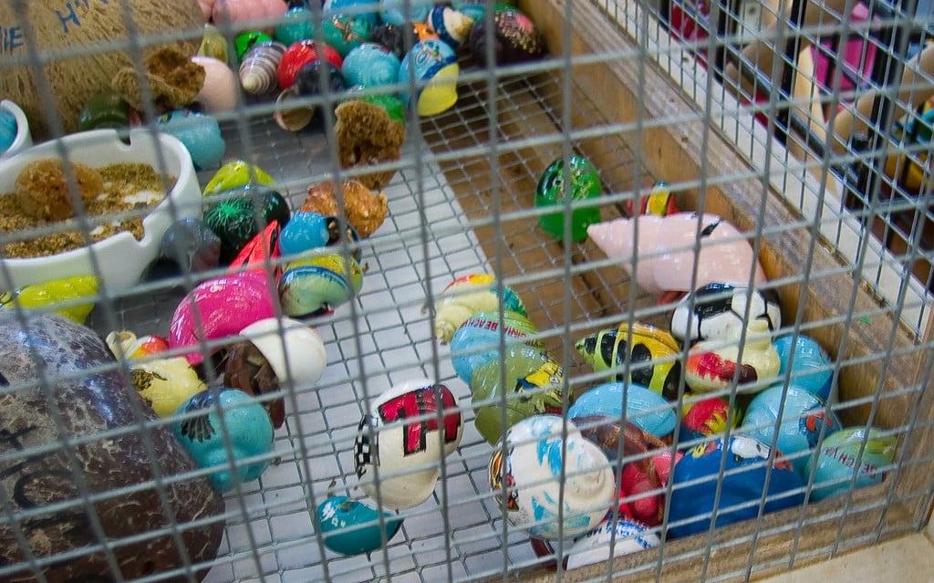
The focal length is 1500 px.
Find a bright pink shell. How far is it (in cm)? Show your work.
Location: (221, 310)
Endpoints: (169, 340), (268, 281)
Apparent size = sqrt((268 - 169)^2 + (340 - 281)^2) = 115 px
Actual size: about 4.0 cm
Distance = focal length * actual size / apparent size = 1500 * 4.0 / 115 = 52.2 cm
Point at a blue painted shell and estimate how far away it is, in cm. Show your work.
Location: (635, 405)
Endpoints: (577, 397), (677, 417)
Apparent size = sqrt((677 - 577)^2 + (417 - 397)^2) = 102 px
Actual size: about 3.3 cm
Distance = focal length * actual size / apparent size = 1500 * 3.3 / 102 = 48.5 cm
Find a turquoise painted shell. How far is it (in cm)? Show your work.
Location: (234, 433)
Endpoints: (193, 395), (259, 476)
Apparent size = sqrt((259 - 193)^2 + (476 - 395)^2) = 104 px
Actual size: about 3.4 cm
Distance = focal length * actual size / apparent size = 1500 * 3.4 / 104 = 49.0 cm
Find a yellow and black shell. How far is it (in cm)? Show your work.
Location: (637, 358)
Endpoints: (578, 340), (679, 370)
Apparent size = sqrt((679 - 578)^2 + (370 - 340)^2) = 105 px
Actual size: about 3.6 cm
Distance = focal length * actual size / apparent size = 1500 * 3.6 / 105 = 51.4 cm
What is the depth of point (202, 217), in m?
0.580
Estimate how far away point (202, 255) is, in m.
0.561
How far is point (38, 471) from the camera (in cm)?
43.1
